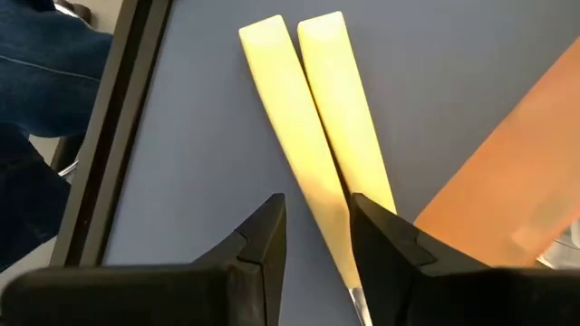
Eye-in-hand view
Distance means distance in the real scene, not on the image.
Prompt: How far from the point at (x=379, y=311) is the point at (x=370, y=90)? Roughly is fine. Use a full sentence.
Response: The 3D distance between the point at (x=370, y=90) and the point at (x=379, y=311) comes to 84 mm.

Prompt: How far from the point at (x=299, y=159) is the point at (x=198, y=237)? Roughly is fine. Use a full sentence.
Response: The 3D distance between the point at (x=198, y=237) and the point at (x=299, y=159) comes to 55 mm.

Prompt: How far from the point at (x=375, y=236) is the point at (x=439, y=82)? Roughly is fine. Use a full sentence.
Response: The 3D distance between the point at (x=439, y=82) and the point at (x=375, y=236) comes to 79 mm.

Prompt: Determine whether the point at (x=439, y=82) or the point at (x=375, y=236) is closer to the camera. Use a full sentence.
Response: Between the point at (x=439, y=82) and the point at (x=375, y=236), the lens is nearest to the point at (x=375, y=236).

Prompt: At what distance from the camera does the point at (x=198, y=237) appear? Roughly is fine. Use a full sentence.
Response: Seen from the camera, the point at (x=198, y=237) lies at a depth of 125 mm.

